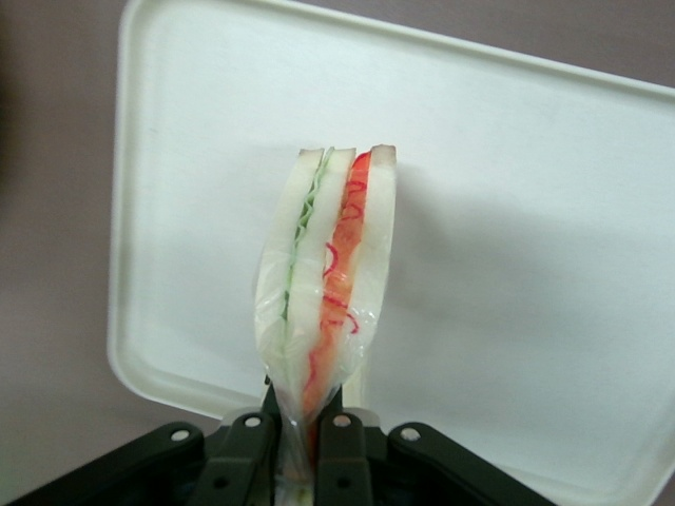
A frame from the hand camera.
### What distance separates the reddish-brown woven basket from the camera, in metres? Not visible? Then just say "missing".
missing

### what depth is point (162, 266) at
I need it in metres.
0.271

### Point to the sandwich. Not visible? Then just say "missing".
(329, 285)

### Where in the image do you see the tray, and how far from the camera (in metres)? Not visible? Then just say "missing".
(506, 212), 0.230 m

